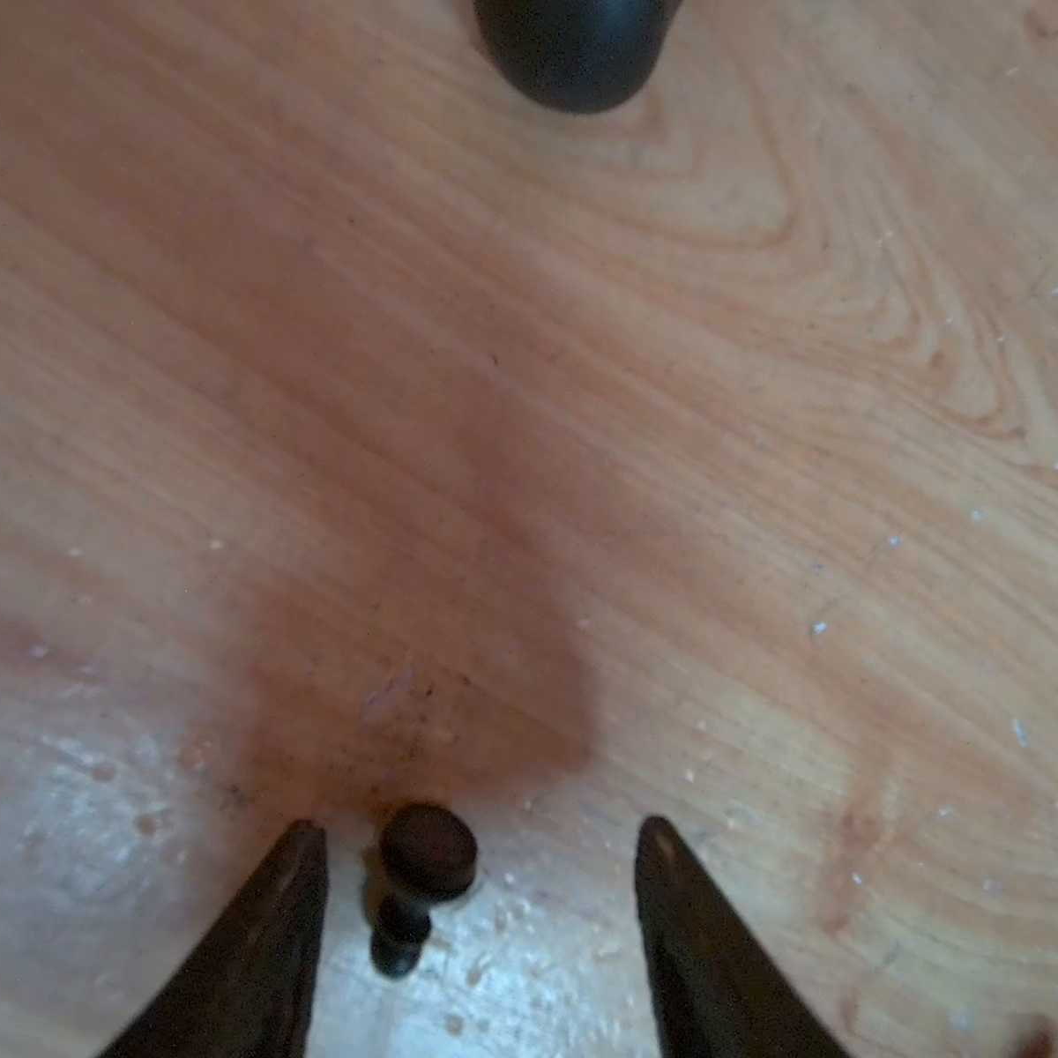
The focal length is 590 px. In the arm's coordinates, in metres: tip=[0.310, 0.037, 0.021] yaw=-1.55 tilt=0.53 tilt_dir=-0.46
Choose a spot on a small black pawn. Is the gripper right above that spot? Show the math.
Small black pawn: at (428, 846)
Going straight down, the gripper lands at: (475, 845)
Error right in the picture ≈ -0.008 m
Error up in the picture ≈ 0.001 m
Picture right, in the arm's axes = (cos(yaw), sin(yaw)) = (cos(-1.55), sin(-1.55)) = (0.021, -1.000)
Picture up, in the arm's axes = (-sin(yaw), cos(yaw)) = (1.000, 0.021)
Move = error right × picture right + error up × picture up = -0.008 × (0.021, -1.000) + 0.001 × (1.000, 0.021) = (0.001, 0.008) m
New position = tip + move = (0.310, 0.037) + (0.001, 0.008) = (0.311, 0.045) m
Length of the move = √(0.001² + 0.008²) = 0.008 m
Lined up (within 0.02 m)? 0.008 < 0.02, so yes
